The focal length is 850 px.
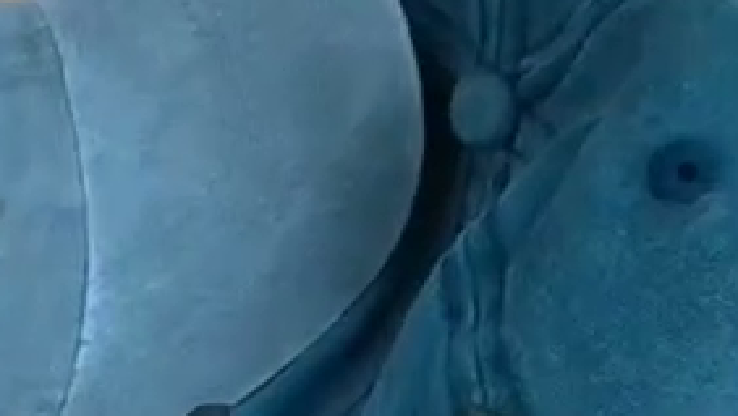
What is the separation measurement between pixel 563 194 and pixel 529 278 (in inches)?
0.52

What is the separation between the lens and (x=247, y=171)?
18.3 centimetres

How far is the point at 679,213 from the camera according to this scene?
12.3 centimetres

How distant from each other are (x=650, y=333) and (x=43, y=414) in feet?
0.425

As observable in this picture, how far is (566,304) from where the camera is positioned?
126 millimetres

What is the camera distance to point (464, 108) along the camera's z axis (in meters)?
0.187

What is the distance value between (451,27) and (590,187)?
73mm

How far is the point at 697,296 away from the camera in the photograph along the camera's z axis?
0.123m

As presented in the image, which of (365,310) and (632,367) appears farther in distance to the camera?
(365,310)

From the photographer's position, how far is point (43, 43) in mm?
191

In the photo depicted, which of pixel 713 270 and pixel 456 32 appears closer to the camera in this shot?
pixel 713 270

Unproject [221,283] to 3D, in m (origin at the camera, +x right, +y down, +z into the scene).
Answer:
(-0.033, 0.017, 0.183)

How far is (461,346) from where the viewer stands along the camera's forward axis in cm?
13.3

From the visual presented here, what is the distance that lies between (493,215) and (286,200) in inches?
2.30

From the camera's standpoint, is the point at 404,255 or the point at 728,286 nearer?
the point at 728,286

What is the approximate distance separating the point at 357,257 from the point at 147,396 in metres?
0.056

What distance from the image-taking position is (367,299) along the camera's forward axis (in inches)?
7.48

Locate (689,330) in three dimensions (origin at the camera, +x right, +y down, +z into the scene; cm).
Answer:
(4.5, 1.8, 12.4)

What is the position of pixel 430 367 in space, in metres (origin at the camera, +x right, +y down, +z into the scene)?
(0.009, 0.026, 0.136)

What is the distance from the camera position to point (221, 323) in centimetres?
18.4
